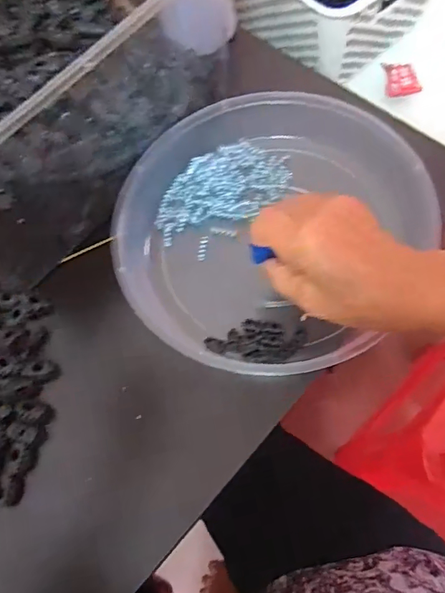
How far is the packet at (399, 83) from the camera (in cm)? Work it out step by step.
Edges: (385, 86), (422, 86)
True size ≈ 4.4 cm
Size in the image = 422 - 385 = 37 px
Focal length ≈ 470 px
Depth = focal length * true size / size in the image = 470 * 4.4 / 37 = 55.9 cm
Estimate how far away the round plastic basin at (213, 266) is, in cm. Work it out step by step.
Edges: (110, 233), (441, 233)
True size ≈ 27.1 cm
Size in the image = 441 - 110 = 331 px
Depth = focal length * true size / size in the image = 470 * 27.1 / 331 = 38.5 cm
